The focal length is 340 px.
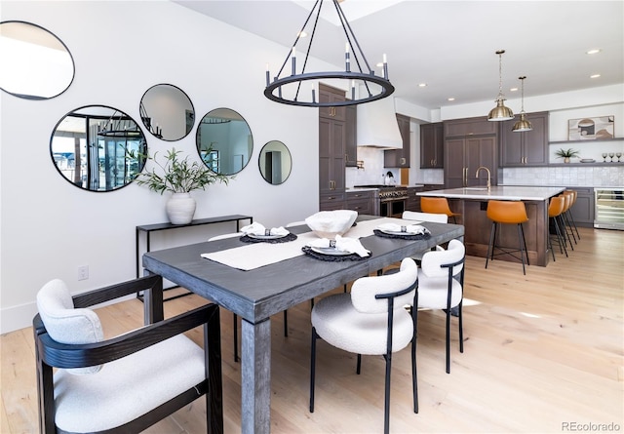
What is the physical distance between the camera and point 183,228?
3510 millimetres

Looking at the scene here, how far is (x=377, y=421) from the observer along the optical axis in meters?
1.56

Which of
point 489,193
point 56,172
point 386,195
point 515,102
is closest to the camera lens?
point 56,172

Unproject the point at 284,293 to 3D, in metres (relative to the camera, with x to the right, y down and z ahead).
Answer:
(-0.10, 0.27, 1.22)

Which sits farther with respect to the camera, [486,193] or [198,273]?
[486,193]

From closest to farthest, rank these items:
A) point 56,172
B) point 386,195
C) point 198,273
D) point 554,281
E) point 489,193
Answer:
point 198,273, point 56,172, point 554,281, point 489,193, point 386,195

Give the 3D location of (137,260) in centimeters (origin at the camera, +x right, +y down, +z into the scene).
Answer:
(-157, 39, 307)

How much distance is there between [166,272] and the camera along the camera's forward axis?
158 centimetres

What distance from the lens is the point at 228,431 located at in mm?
1518

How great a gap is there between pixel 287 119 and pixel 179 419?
11.9 ft

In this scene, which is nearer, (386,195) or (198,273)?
(198,273)

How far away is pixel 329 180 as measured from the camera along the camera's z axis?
509 centimetres

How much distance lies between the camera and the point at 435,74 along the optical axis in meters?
5.57

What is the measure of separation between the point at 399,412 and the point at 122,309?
7.96 feet

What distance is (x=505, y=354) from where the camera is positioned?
2139 millimetres

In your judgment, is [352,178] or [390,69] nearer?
[390,69]

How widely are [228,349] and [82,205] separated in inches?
69.0

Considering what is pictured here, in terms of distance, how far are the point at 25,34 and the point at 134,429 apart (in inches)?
113

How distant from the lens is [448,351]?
194 cm

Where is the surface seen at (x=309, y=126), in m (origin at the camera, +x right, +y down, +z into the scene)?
(-0.03, -1.26, 4.75)

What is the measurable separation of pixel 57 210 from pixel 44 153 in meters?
0.44

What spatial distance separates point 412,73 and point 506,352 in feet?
15.2

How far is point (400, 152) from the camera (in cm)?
727
